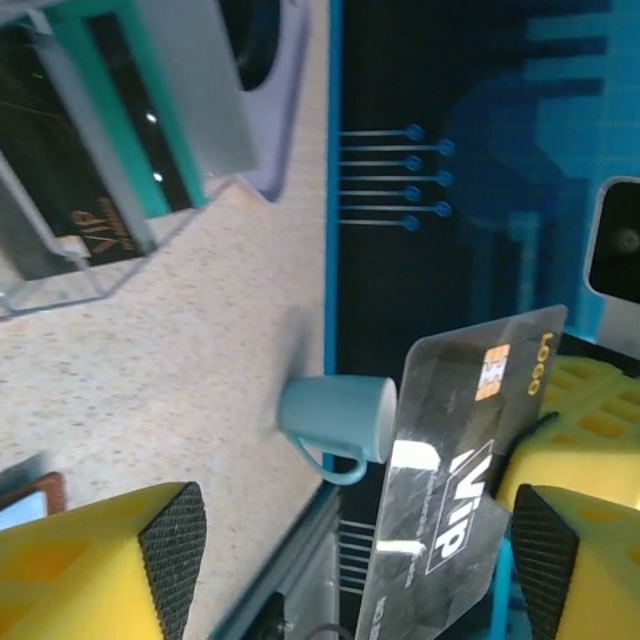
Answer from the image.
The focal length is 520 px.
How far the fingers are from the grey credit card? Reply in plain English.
From the end effector fingertips to the grey credit card it is 3.2 centimetres.
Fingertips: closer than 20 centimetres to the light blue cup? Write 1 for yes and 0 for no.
0
